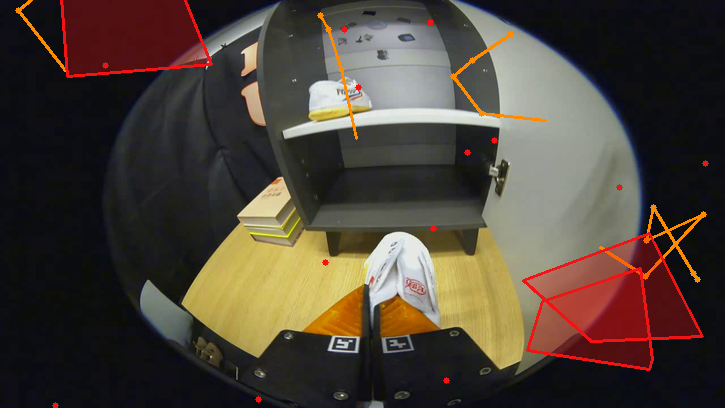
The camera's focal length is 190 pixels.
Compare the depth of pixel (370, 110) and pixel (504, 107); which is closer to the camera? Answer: Pixel (504, 107) is closer to the camera.
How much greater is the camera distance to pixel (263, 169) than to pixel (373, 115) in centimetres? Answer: Approximately 48.5 cm.
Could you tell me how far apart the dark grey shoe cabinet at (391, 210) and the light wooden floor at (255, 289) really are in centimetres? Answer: Just about 36.6 cm.
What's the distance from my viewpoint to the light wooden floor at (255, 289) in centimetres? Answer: 33.4 cm, roughly.
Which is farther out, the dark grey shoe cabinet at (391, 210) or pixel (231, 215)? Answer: Pixel (231, 215) is further.
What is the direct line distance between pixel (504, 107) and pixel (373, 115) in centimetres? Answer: Around 18.5 cm.
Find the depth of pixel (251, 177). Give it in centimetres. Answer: About 70.6 cm from the camera.
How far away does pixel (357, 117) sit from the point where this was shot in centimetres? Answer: I'd estimate 22.3 cm.
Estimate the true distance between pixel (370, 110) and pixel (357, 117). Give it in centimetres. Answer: Around 14.8 cm.
